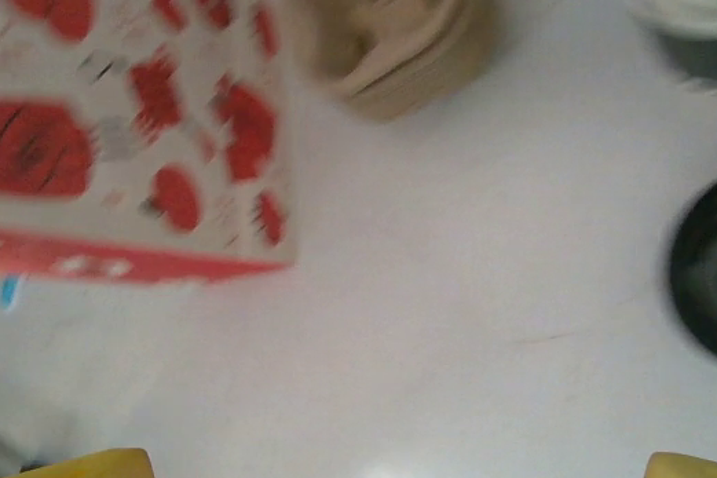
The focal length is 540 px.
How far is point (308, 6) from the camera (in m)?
0.31
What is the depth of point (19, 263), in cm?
27.2
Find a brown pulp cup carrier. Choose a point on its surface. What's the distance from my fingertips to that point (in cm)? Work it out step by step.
Where the fingertips would meet: pixel (398, 477), depth ≈ 9.4 cm
Brown pulp cup carrier: pixel (428, 32), depth ≈ 25.4 cm
Forward = object depth - fingertip depth = 25.4 - 9.4 = 16.0 cm
Right of the fingertips ≈ 1.6 cm
Down from the fingertips ≈ -15.2 cm
Straight-line distance = √(forward² + right² + down²) = √(16.0² + 1.6² + (-15.2)²) = 22.1 cm
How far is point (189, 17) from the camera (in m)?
0.33
